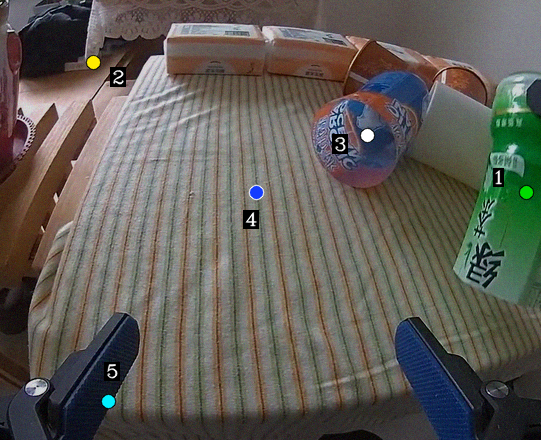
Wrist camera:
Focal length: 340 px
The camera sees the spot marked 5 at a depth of 3.2 in.
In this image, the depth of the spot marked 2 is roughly 42.0 in.
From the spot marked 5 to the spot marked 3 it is 7.9 in.
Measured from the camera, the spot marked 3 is 8.2 in away.
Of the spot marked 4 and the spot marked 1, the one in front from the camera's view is the spot marked 1.
